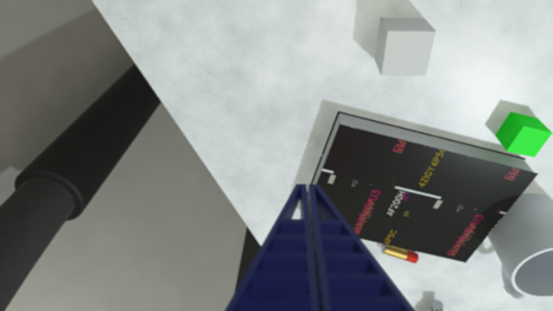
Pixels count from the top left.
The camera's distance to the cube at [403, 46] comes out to 33 cm.
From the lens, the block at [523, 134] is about 38 cm away.
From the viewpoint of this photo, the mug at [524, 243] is 42 cm away.
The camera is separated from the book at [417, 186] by 43 cm.
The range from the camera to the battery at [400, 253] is 52 cm.
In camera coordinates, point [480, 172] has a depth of 41 cm.
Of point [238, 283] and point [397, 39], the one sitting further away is point [238, 283].
